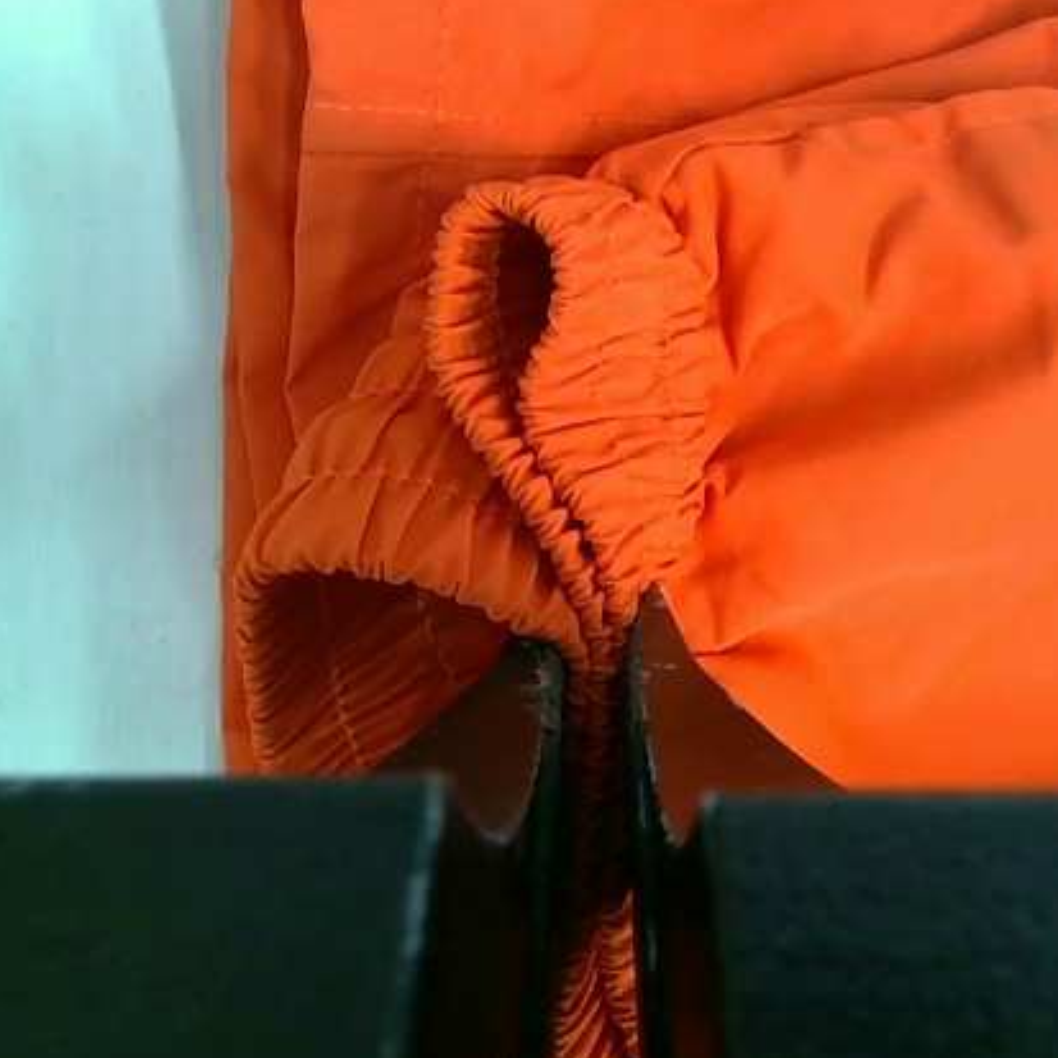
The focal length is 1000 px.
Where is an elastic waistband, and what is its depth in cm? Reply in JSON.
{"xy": [564, 377], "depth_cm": 12.5}
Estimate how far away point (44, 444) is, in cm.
15.1
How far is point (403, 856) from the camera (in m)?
0.033
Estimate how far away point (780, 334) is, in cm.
17.2
